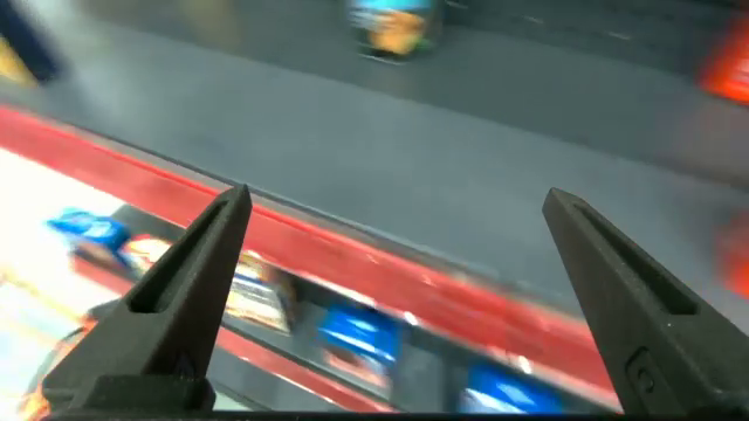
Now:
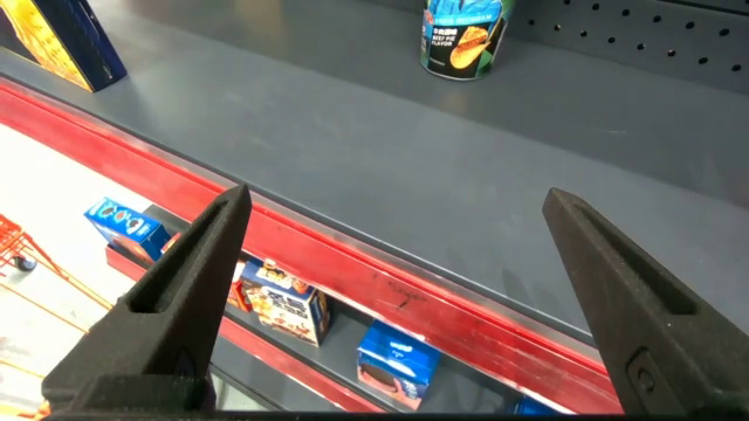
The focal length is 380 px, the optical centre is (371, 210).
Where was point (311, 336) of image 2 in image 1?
[283, 325]
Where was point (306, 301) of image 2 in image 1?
[274, 290]
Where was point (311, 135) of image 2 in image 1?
[254, 119]
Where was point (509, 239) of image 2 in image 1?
[439, 201]
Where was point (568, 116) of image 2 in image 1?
[498, 90]
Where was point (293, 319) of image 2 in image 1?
[263, 310]
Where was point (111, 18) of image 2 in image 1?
[55, 18]
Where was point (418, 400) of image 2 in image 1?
[388, 379]
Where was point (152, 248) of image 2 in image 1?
[118, 251]
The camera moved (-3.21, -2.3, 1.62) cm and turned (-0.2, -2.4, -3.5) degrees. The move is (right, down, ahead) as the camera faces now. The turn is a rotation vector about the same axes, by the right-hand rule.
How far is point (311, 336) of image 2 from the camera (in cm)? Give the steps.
Same point in image 1: (283, 325)
Lens distortion: small
Without the rotation = (283, 325) rotated by (0.2, 2.4, 3.5) degrees = (293, 317)
Parallax in y = 317 − 336 = -19 px
Pixels from centre = 317 − 210 = 107 px
Depth = (focal length × move down − pixels from centre × move ahead) / parallax = (380 × (-2.3) − 107 × 1.62) / (-19) = (-874 − 173.34) / (-19) = -1047.34 / (-19) = 55.1 cm
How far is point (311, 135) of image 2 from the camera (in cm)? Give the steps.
Same point in image 1: (254, 119)
Lens distortion: small
Without the rotation = (254, 119) rotated by (0.2, 2.4, 3.5) degrees = (277, 112)
Parallax in x = 277 − 311 = -34 px
Pixels from centre = 277 − 371 = -94 px
Depth = (focal length × move right − pixels from centre × move ahead) / parallax = (380 × (-3.21) − (-94) × 1.62) / (-34) = (-1219.8 − (-152.28)) / (-34) = -1067.52 / (-34) = 31.4 cm
